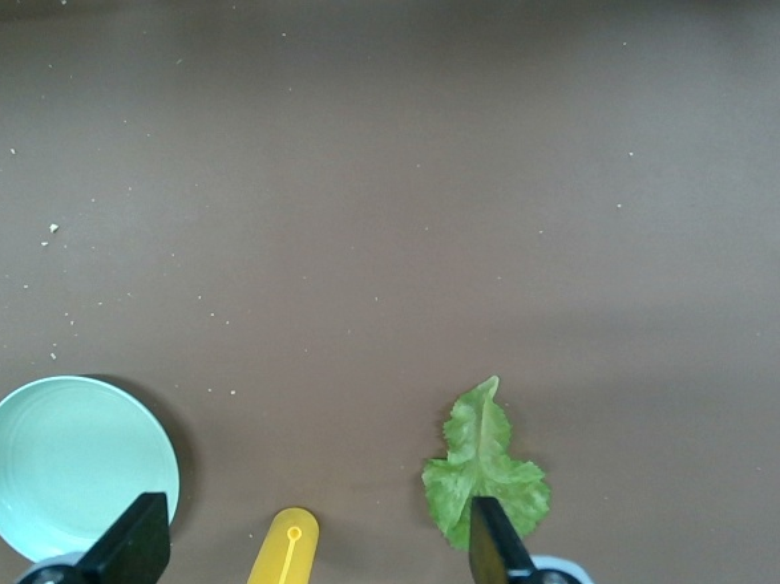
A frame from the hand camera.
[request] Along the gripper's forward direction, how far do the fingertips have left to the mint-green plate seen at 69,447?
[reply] 32.7 centimeters.
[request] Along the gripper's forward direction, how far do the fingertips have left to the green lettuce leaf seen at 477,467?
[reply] 30.4 centimeters.
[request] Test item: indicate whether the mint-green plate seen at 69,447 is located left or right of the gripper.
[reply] Left.
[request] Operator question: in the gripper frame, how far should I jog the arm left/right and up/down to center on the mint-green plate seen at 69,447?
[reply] Left 26.8 centimeters, down 10.3 centimeters.
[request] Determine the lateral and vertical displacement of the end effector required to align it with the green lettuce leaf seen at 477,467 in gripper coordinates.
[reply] Right 12.5 centimeters, down 11.4 centimeters.
